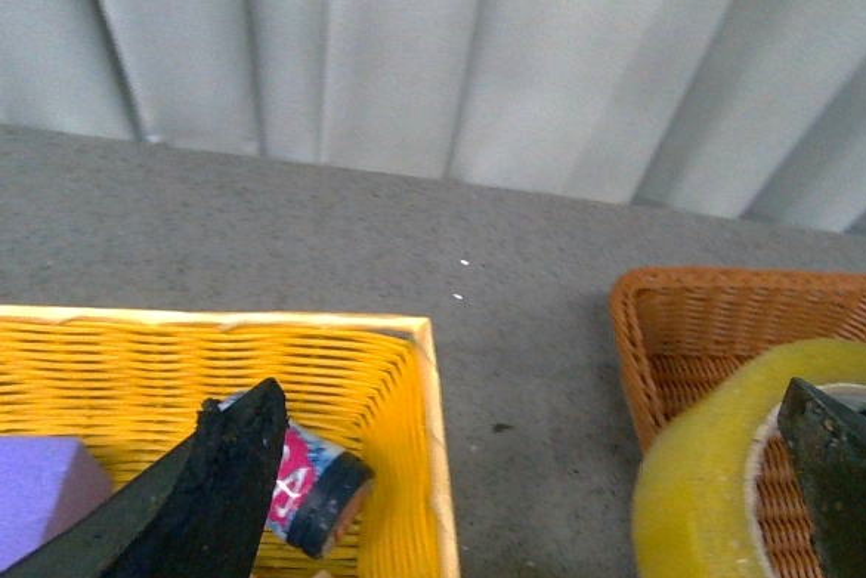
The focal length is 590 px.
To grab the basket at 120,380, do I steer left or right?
Left
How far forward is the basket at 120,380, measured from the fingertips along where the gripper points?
15.8 centimeters
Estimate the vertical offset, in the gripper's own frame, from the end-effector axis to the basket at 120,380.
Down 12.2 centimeters
